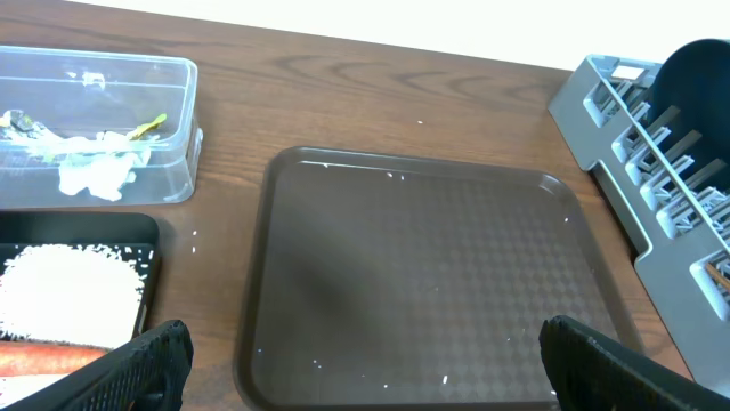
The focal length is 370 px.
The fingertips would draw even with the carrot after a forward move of 13.1 centimetres.
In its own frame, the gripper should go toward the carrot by 26.1 centimetres to the left and 15.8 centimetres down.
